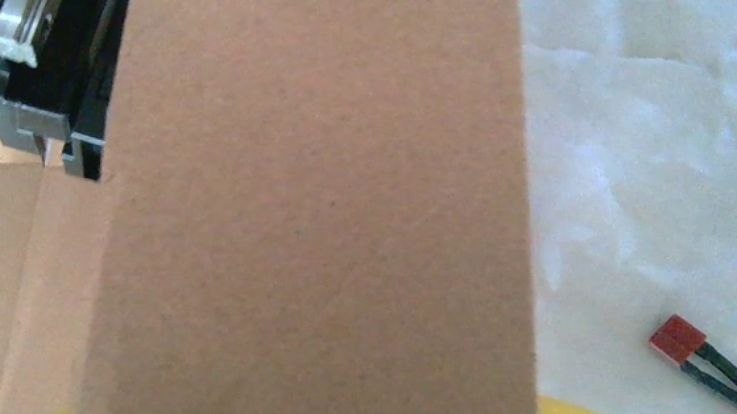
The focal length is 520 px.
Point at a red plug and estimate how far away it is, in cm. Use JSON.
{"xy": [677, 340], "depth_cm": 17.1}
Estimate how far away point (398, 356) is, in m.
0.057
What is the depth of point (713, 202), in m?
0.177
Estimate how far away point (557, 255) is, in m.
0.192
